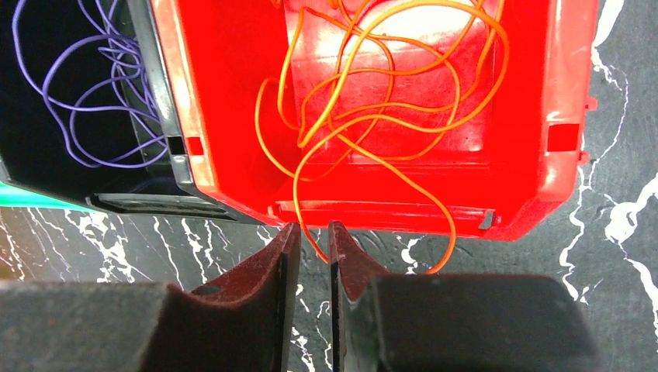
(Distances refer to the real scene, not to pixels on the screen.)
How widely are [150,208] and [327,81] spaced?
12.7 centimetres

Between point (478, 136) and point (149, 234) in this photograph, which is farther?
point (149, 234)

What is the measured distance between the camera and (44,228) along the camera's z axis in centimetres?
30.9

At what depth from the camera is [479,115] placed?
157mm

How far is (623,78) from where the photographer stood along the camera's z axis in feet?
0.452

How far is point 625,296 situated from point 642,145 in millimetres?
78

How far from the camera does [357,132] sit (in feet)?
0.582

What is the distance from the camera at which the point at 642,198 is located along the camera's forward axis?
5.93 inches

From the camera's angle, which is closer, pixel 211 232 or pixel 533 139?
pixel 533 139

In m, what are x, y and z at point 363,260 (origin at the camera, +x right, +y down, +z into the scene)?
(0.009, 0.020, 0.094)

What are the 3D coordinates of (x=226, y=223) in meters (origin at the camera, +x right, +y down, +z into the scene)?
(-0.072, 0.024, 0.235)

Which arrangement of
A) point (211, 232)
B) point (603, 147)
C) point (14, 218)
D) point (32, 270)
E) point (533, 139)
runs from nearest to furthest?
point (533, 139) < point (603, 147) < point (211, 232) < point (14, 218) < point (32, 270)

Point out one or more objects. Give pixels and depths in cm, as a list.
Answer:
- red bin (562, 93): 8.1 cm
- black bin (164, 104): 11.8 cm

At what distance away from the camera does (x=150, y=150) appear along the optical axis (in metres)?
0.226

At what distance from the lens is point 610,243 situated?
0.161 meters

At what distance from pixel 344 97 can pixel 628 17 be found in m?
0.119

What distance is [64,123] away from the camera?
0.600 feet

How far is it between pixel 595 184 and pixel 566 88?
0.102 meters
